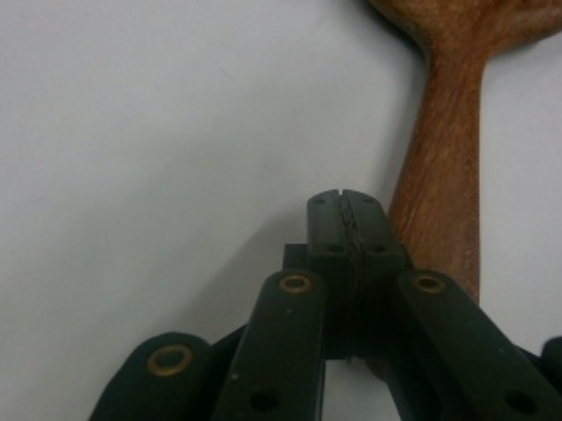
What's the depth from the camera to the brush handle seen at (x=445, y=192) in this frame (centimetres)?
9.2 cm
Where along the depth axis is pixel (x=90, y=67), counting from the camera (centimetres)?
13.9 cm
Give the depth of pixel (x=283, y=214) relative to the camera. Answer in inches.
4.8 in
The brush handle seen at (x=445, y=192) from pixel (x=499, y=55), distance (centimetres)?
7.4 cm
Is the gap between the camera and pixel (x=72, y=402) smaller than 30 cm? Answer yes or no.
Yes
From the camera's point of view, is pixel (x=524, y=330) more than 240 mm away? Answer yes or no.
No
